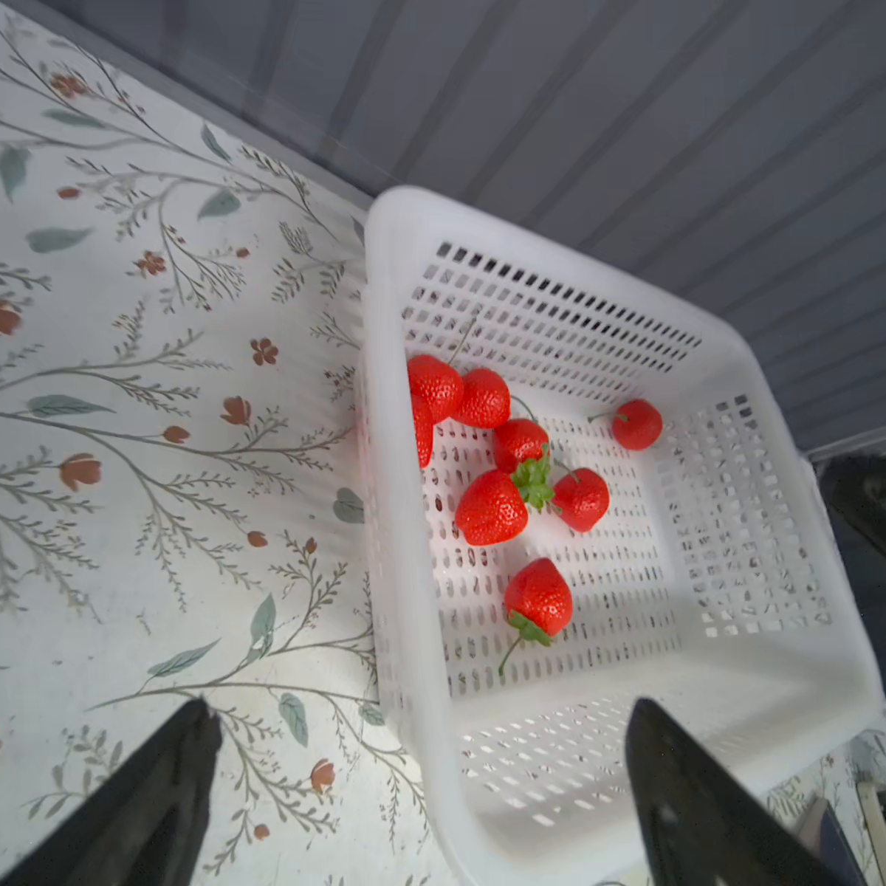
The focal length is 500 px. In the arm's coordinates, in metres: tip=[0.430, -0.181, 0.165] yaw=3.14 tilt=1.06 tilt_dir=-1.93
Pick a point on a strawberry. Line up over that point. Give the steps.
Strawberry: pixel (538, 601)
Going straight down, the gripper lands at: (228, 724)
Error right in the picture ≈ 0.149 m
Error up in the picture ≈ 0.055 m
Picture right, in the arm's axes = (cos(yaw), sin(yaw)) = (cos(3.14), sin(3.14)) = (-1.000, 0.002)
Picture up, in the arm's axes = (-sin(yaw), cos(yaw)) = (-0.002, -1.000)
Move = error right × picture right + error up × picture up = 0.149 × (-1.000, 0.002) + 0.055 × (-0.002, -1.000) = (-0.149, -0.055) m
New position = tip + move = (0.430, -0.181) + (-0.149, -0.055) = (0.281, -0.236) m
Length of the move = √((-0.149)² + (-0.055)²) = 0.159 m
Lined up before the move (within 0.02 m)? 0.159 ≥ 0.02, so no
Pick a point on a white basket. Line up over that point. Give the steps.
White basket: pixel (715, 622)
Going straight down, the gripper lands at: (228, 724)
Error right in the picture ≈ 0.344 m
Error up in the picture ≈ 0.062 m
Picture right, in the arm's axes = (cos(yaw), sin(yaw)) = (cos(3.14), sin(3.14)) = (-1.000, 0.002)
Picture up, in the arm's axes = (-sin(yaw), cos(yaw)) = (-0.002, -1.000)
Move = error right × picture right + error up × picture up = 0.344 × (-1.000, 0.002) + 0.062 × (-0.002, -1.000) = (-0.344, -0.061) m
New position = tip + move = (0.430, -0.181) + (-0.344, -0.061) = (0.086, -0.242) m
Length of the move = √((-0.344)² + (-0.061)²) = 0.349 m
Lined up before the move (within 0.02 m)? 0.349 ≥ 0.02, so no
